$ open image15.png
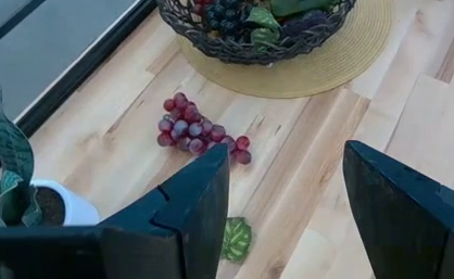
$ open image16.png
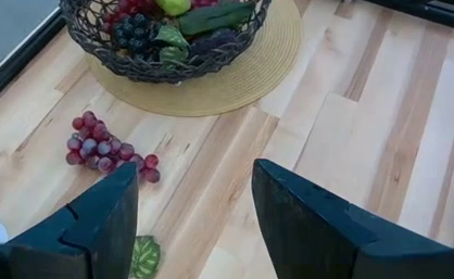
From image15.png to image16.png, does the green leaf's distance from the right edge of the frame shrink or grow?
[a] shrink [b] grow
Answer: b
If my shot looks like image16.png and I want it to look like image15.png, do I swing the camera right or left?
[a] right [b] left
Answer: b
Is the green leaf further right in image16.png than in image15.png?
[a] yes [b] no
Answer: b
